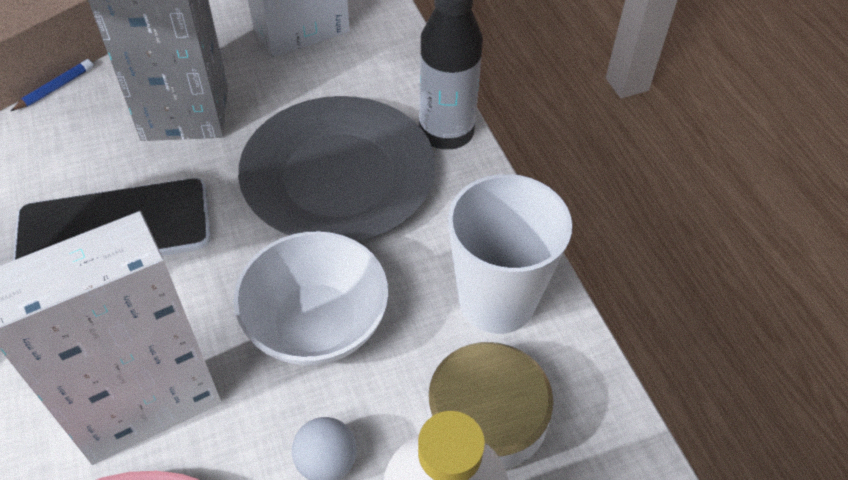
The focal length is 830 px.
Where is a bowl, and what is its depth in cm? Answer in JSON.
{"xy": [311, 297], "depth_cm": 64.3}
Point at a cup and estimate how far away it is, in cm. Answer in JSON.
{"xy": [508, 239], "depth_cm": 63.5}
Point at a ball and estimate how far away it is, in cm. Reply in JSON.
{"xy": [324, 449], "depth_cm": 53.1}
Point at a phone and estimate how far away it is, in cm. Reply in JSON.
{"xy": [158, 203], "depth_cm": 69.1}
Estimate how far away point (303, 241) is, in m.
0.64
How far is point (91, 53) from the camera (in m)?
0.80
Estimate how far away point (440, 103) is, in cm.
70.0
